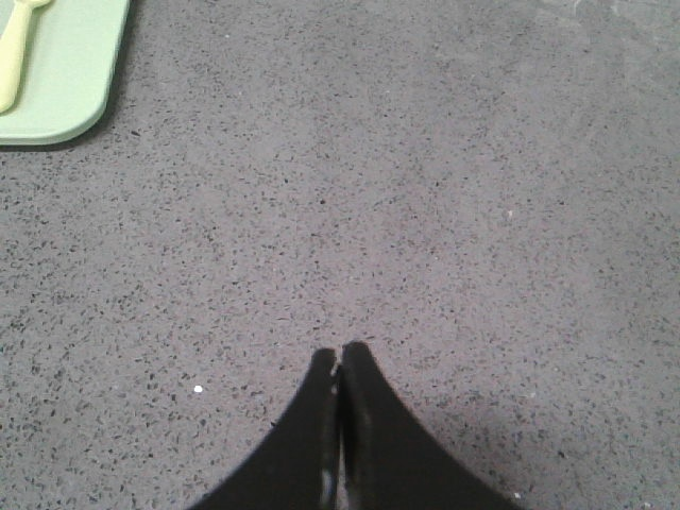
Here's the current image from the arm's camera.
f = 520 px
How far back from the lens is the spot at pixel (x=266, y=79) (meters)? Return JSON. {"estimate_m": 0.37}
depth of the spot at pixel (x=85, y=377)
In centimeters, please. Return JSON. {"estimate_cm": 24}
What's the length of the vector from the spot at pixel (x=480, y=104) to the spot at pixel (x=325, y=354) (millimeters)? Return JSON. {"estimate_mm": 306}
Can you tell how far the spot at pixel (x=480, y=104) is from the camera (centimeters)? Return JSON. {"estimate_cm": 37}
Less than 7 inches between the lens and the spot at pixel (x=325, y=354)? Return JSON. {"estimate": true}
